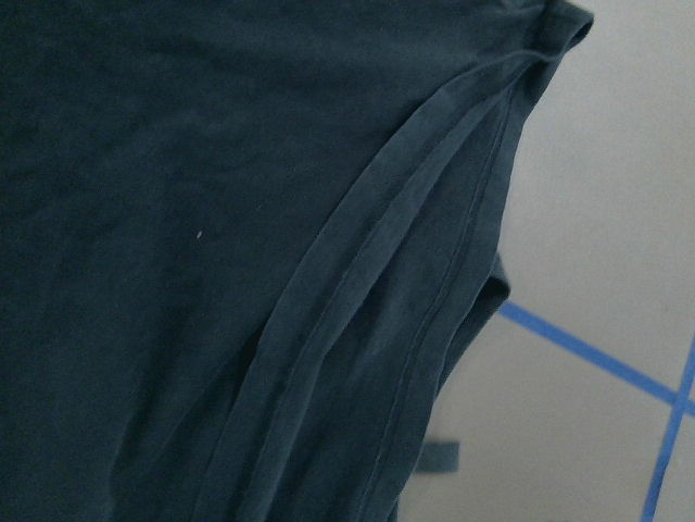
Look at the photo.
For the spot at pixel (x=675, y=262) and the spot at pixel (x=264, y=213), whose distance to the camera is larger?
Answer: the spot at pixel (x=675, y=262)
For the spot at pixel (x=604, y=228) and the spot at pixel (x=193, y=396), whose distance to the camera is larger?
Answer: the spot at pixel (x=604, y=228)
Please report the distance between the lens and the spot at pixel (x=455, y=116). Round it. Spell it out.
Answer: twenty-eight centimetres
